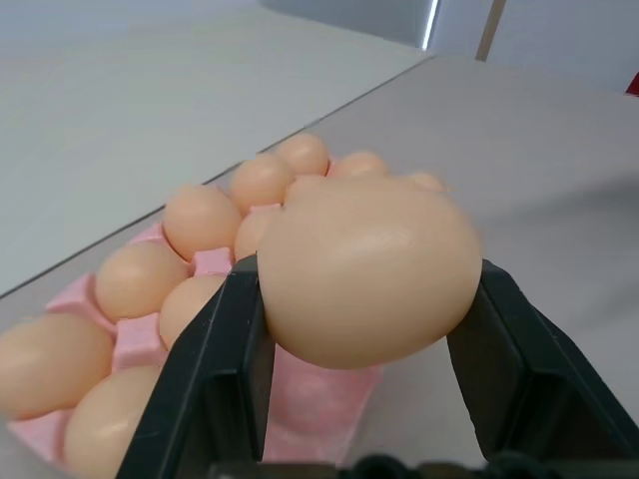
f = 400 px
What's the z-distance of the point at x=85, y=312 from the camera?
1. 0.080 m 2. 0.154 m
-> 2.
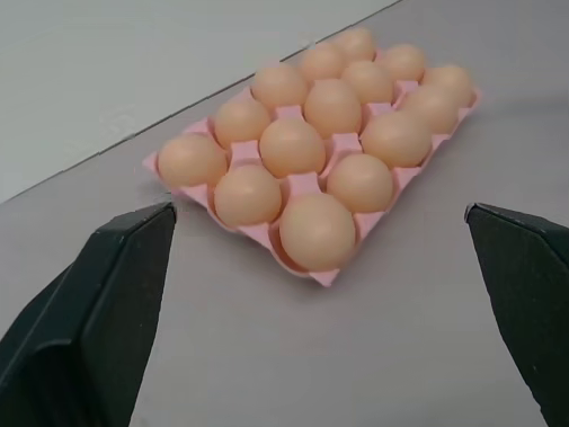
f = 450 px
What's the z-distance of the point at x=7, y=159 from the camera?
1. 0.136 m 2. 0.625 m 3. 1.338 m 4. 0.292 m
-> 4.
